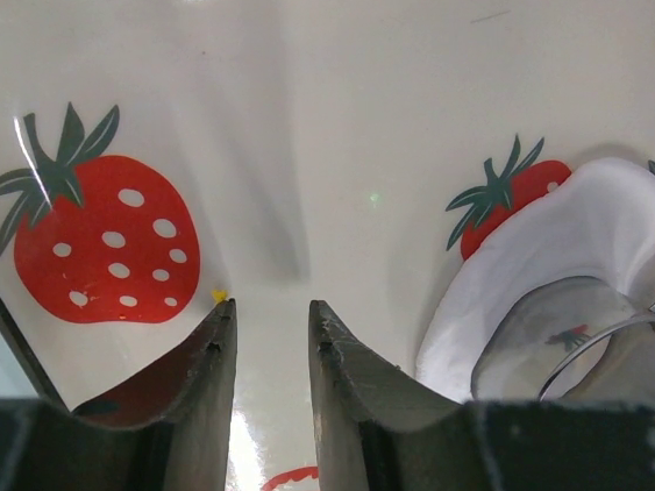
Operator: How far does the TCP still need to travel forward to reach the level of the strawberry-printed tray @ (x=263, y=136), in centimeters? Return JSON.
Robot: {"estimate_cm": 2.8}
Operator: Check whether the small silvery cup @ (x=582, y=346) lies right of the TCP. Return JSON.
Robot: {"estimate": true}
